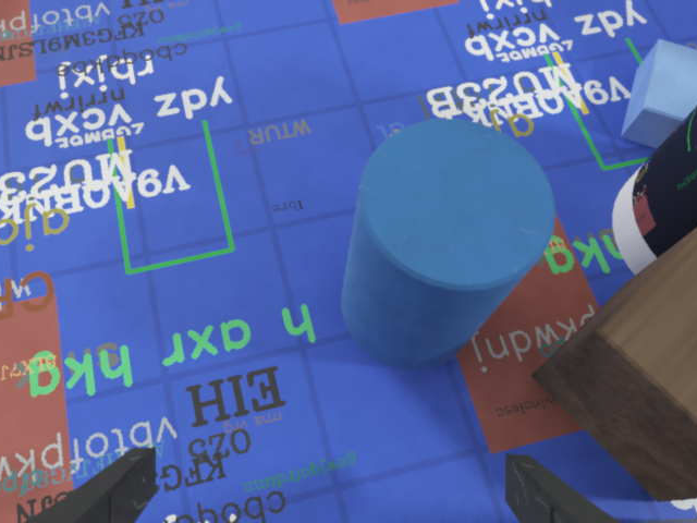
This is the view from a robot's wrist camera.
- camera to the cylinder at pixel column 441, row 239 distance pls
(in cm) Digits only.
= 14.3
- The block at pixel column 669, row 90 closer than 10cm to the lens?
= No.
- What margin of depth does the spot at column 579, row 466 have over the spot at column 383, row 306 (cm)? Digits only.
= 3.4
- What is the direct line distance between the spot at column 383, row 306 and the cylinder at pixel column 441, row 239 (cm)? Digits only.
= 3.0
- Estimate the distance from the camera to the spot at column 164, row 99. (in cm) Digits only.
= 24.3
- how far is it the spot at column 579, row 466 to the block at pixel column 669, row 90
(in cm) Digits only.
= 14.0
